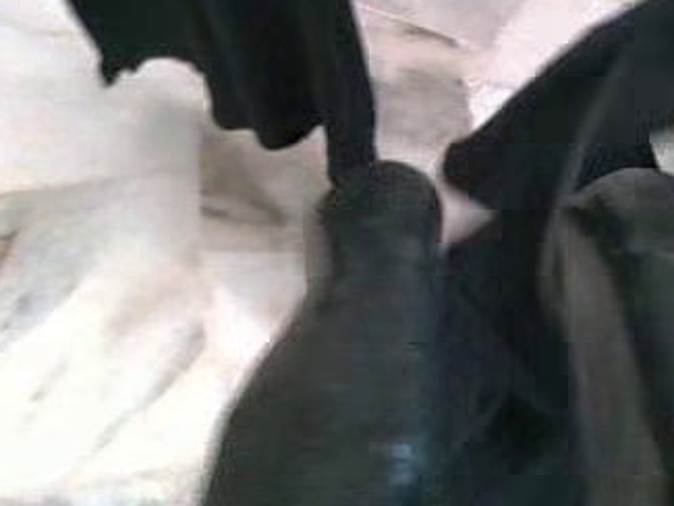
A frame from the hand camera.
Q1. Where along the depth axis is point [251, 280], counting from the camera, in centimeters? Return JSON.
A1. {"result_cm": 89.0}

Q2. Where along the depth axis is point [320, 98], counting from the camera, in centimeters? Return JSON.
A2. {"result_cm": 59.3}

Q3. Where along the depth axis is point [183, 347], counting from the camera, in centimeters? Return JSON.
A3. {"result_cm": 86.7}

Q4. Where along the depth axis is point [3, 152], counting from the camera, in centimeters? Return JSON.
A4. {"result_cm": 95.0}

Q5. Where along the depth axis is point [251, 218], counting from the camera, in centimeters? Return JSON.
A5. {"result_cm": 91.5}

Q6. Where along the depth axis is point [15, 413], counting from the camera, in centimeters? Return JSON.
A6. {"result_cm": 84.9}

